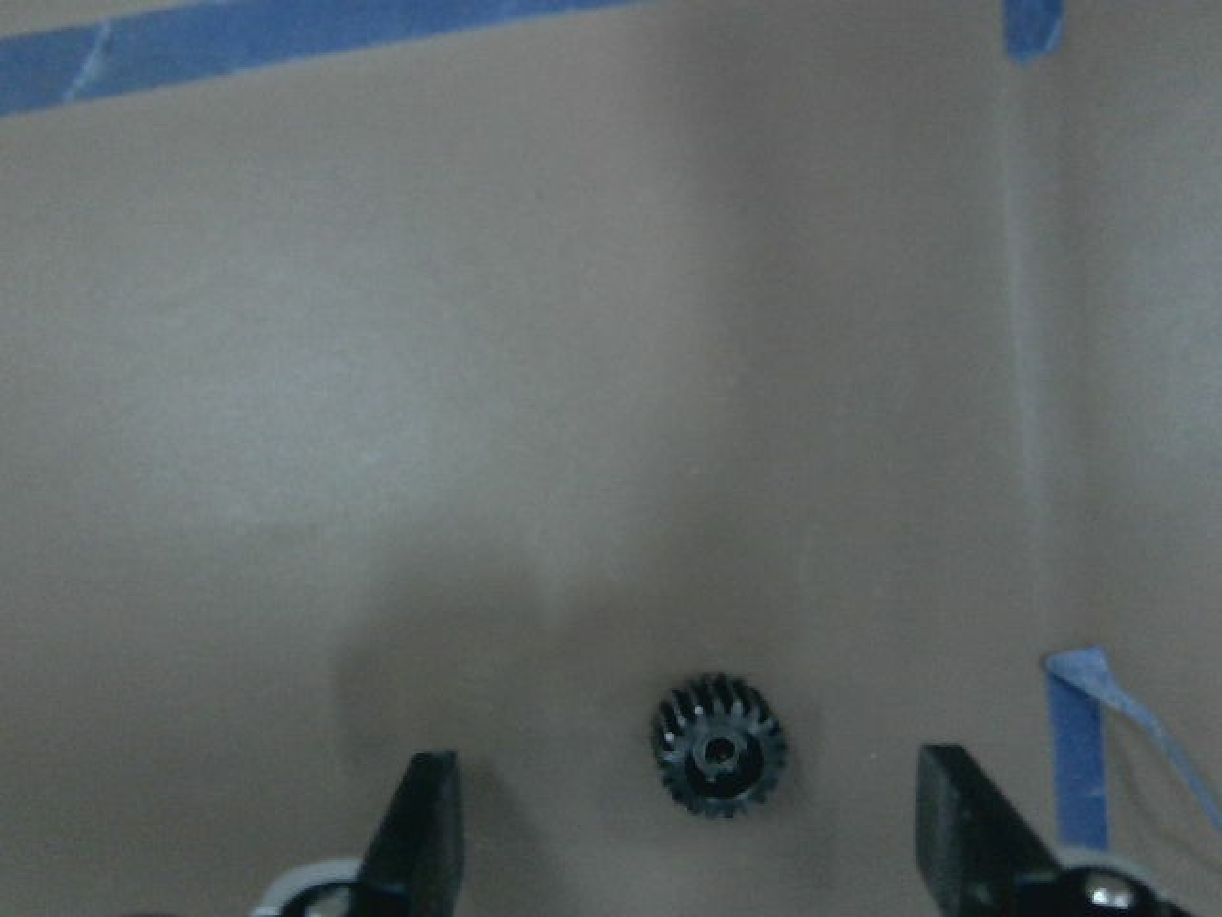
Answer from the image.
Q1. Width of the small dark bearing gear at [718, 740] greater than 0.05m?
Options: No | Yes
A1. No

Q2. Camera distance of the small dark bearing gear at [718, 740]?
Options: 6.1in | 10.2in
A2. 6.1in

